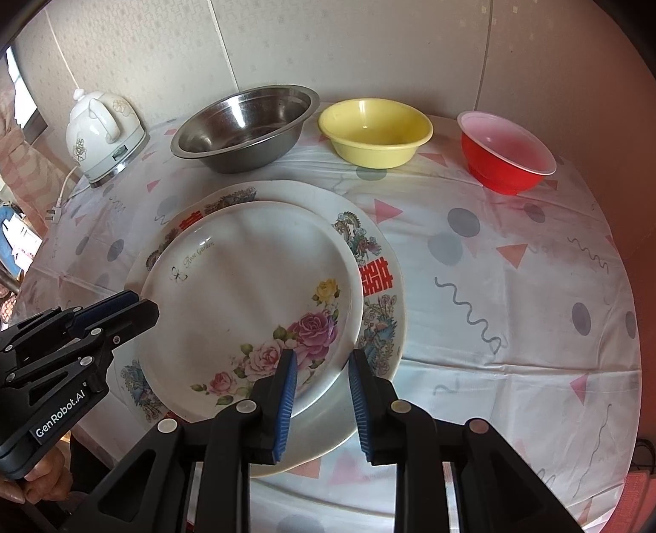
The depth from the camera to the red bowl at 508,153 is 24 centimeters.
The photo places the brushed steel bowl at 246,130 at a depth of 31 centimeters.
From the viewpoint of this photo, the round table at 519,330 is 15 centimeters away.
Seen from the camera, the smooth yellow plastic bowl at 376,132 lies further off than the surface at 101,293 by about 7 centimeters.
